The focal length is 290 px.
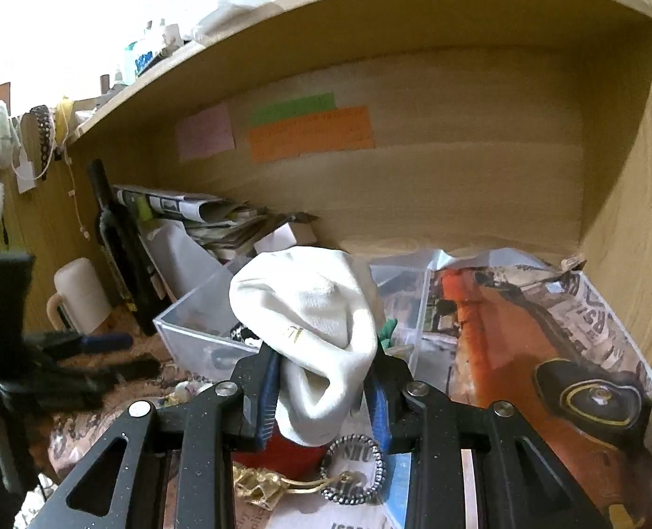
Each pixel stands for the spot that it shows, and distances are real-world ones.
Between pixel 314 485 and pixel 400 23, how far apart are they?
1.278 feet

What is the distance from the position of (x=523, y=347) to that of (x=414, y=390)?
261 millimetres

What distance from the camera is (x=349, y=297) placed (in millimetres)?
103

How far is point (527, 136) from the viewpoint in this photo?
285mm

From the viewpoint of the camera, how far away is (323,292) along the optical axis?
3.89 inches

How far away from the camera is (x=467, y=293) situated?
369 mm

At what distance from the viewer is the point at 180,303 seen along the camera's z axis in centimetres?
29.0

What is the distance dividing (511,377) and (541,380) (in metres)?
0.033

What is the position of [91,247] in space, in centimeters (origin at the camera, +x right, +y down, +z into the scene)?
(-41.5, -3.1, 38.8)

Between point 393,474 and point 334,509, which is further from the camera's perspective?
point 393,474

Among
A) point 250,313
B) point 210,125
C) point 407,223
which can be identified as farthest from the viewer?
point 210,125

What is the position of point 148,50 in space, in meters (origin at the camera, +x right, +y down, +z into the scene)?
(-0.223, -0.273, 0.238)

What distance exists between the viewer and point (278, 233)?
1.364ft

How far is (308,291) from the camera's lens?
9.9 cm

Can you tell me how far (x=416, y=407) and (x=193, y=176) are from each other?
0.570 m

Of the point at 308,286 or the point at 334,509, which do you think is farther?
the point at 334,509

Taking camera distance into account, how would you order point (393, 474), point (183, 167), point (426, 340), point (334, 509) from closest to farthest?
point (334, 509) < point (393, 474) < point (426, 340) < point (183, 167)

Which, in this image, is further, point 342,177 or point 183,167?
point 183,167

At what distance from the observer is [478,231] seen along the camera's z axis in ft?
1.223

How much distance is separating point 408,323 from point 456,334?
6.2cm

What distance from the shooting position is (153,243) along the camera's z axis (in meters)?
0.375

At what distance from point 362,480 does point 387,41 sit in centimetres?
41.6

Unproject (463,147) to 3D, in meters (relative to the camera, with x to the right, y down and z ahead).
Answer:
(0.183, -0.155, 0.330)
